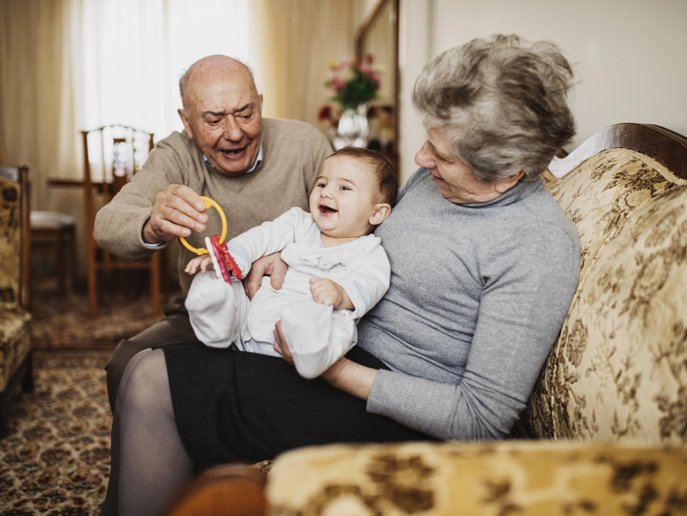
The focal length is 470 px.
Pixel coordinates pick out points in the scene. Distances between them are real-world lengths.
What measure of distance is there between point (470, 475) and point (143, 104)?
16.5 ft

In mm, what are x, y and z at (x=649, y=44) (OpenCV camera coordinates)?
(740, -515, 1153)

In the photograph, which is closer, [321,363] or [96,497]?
[321,363]

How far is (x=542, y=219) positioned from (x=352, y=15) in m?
4.92

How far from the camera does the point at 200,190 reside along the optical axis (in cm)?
156

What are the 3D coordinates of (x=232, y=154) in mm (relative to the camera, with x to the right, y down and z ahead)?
(-354, -330, 1485)

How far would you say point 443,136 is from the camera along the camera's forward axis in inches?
37.7

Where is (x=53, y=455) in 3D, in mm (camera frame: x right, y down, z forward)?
(-1071, 729, 1699)

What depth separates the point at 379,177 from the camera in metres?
1.18

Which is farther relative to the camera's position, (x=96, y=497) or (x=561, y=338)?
(x=96, y=497)

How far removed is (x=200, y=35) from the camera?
4.70 m

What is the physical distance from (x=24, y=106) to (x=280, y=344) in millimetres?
4963

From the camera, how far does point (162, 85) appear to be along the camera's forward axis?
15.3ft

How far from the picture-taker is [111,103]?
462 cm

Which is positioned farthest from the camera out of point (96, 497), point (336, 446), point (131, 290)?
point (131, 290)

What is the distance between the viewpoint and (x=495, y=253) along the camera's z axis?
0.92 m

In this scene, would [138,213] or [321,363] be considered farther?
[138,213]

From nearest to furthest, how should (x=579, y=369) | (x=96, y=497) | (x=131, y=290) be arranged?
(x=579, y=369) → (x=96, y=497) → (x=131, y=290)

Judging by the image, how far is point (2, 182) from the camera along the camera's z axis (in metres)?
1.95

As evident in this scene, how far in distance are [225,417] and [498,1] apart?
81.0 inches

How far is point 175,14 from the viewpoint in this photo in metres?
4.63

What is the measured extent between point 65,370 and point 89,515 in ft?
4.12

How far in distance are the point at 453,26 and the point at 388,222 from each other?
1984 millimetres
